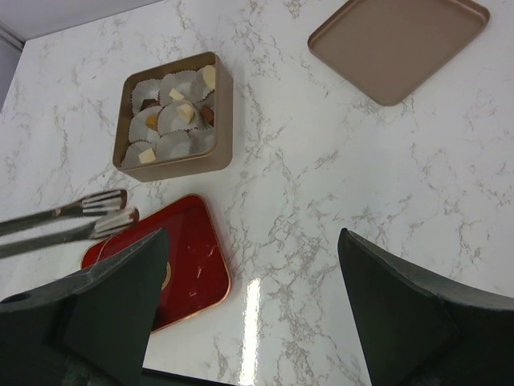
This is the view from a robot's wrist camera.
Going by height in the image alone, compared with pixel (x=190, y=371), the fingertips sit higher.
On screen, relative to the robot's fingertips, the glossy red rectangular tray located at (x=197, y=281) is lower.
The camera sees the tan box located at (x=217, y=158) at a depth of 46.3 centimetres.
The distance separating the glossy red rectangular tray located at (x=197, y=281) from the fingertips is 32.3 centimetres.
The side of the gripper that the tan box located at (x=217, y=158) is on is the left.
